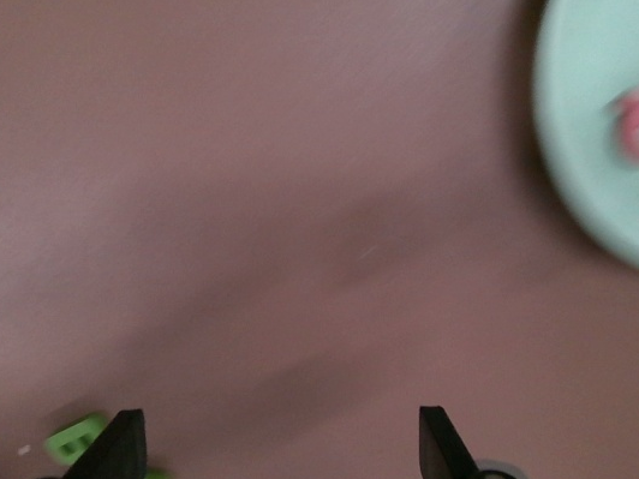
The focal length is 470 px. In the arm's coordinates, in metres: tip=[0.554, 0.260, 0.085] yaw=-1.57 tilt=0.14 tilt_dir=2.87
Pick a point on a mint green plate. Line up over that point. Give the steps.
Mint green plate: at (617, 25)
Spot straight below the gripper: (296, 318)
Gap right in the picture ~ 0.147 m
Gap up in the picture ~ 0.141 m
Picture right, in the arm's axes = (cos(yaw), sin(yaw)) = (cos(-1.57), sin(-1.57)) = (0.001, -1.000)
Picture up, in the arm's axes = (-sin(yaw), cos(yaw)) = (1.000, 0.001)
Move = gap right * picture right + gap up * picture up = 0.147 * (0.001, -1.000) + 0.141 * (1.000, 0.001) = (0.141, -0.147) m
Goal = tip + move = (0.554, 0.260) + (0.141, -0.147) = (0.695, 0.113) m
Length of the move = sqrt(0.141**2 + (-0.147)**2) = 0.204 m
Lined up already (within 0.02 m)? 0.204 >= 0.02, so no
